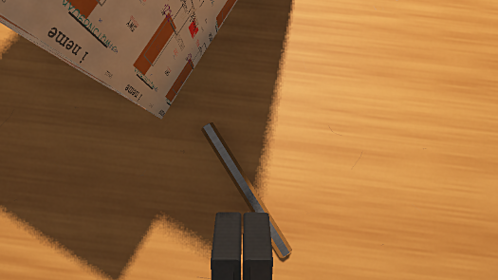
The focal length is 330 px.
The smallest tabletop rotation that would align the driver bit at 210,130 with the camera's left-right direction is 57 deg.
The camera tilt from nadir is 6 deg.
